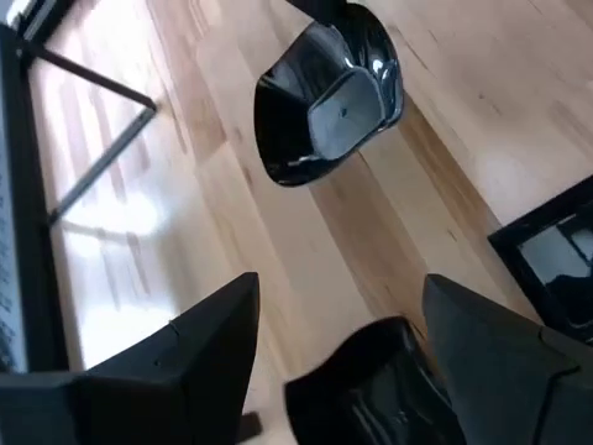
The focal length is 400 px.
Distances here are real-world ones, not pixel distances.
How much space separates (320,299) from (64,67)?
10.92 inches

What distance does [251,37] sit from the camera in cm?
33.8

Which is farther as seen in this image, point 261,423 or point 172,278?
point 172,278

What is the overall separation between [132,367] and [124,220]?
0.367 meters

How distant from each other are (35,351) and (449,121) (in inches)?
9.52

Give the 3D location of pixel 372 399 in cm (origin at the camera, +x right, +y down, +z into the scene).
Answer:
(4.3, 9.9, 22.1)

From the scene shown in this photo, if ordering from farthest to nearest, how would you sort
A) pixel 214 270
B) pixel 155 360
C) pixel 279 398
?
1. pixel 214 270
2. pixel 279 398
3. pixel 155 360

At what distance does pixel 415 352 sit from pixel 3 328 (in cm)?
20.8

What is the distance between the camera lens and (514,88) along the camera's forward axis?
209mm

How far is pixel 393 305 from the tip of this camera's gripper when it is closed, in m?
0.127

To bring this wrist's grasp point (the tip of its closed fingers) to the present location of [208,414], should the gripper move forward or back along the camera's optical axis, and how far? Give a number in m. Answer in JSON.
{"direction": "back", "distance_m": 0.041}

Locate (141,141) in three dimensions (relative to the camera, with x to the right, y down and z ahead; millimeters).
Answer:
(-154, -80, 404)

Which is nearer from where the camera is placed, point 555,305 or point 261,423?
point 555,305

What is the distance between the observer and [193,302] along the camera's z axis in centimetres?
32.1

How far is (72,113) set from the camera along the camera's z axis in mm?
503

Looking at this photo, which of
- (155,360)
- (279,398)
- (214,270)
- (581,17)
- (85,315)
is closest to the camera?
(155,360)

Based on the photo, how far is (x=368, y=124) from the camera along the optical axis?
0.170m

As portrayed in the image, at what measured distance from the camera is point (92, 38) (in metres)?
0.508

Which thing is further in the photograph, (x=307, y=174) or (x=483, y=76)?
(x=483, y=76)

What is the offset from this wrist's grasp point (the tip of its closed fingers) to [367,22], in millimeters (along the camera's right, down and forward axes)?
(17, -108, 67)

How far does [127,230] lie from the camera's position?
389mm

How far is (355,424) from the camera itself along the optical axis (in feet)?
0.728

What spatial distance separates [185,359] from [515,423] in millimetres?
57

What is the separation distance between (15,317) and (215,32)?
11.23 inches

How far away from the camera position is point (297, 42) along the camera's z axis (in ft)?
0.680

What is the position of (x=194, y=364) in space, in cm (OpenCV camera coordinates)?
(-1.5, 2.1, 6.1)

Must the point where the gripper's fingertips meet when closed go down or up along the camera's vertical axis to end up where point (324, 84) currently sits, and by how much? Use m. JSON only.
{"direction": "up", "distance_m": 0.089}
